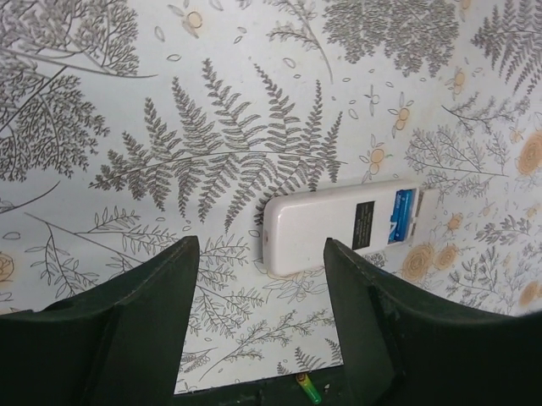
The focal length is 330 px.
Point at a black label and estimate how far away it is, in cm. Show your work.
Location: (364, 209)
Endpoints: (360, 248), (365, 202)
Size in the image = sqrt((365 - 360)**2 + (248 - 202)**2) = 46 px
Physical size ~ 3.5 cm
Distance = focal length * physical size / size in the image = 330 * 3.5 / 46 = 25.1 cm
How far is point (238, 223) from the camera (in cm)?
21.6
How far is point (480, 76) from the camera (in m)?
0.27
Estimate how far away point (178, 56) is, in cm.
16.9
